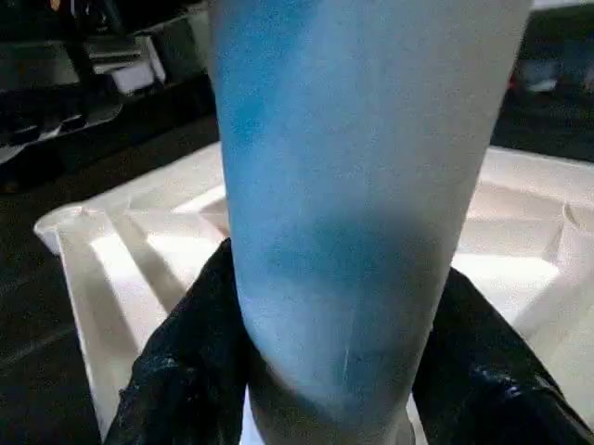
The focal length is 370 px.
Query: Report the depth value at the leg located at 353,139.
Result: 0.050 metres
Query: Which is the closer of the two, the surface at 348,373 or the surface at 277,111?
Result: the surface at 277,111
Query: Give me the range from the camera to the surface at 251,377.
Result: 0.081 metres
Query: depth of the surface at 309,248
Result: 0.059 metres
